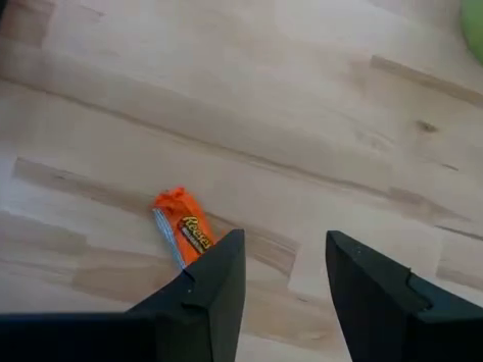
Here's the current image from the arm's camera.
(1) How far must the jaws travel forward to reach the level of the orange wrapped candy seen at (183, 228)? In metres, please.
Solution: About 0.132 m, forward only.
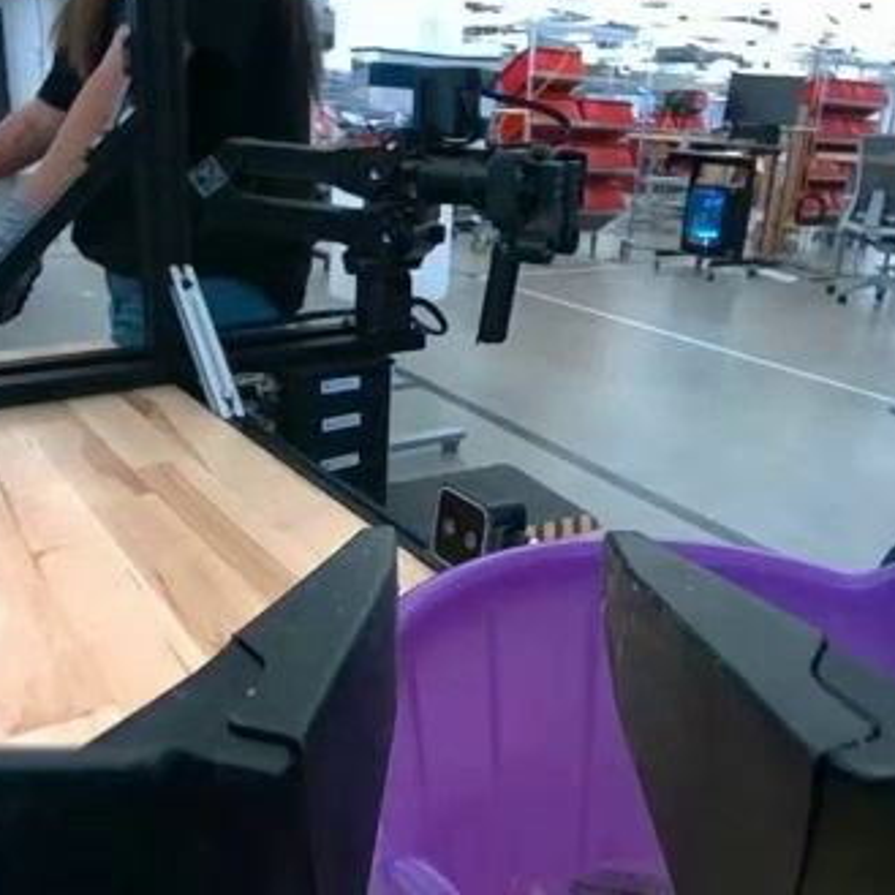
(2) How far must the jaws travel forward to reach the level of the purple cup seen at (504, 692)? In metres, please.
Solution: About 0.106 m, forward only.
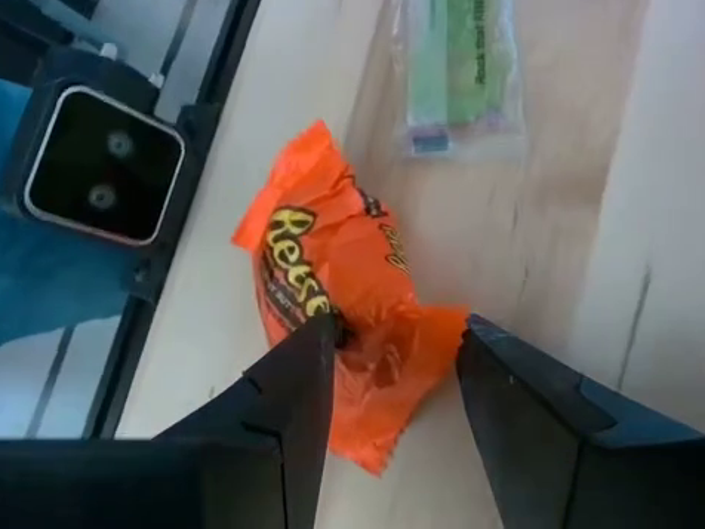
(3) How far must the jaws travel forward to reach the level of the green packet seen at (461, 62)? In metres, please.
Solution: About 0.045 m, forward only.
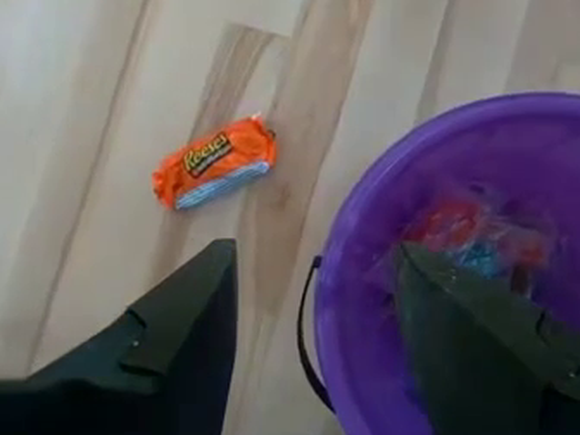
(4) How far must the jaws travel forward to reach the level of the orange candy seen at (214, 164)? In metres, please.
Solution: About 0.221 m, forward only.
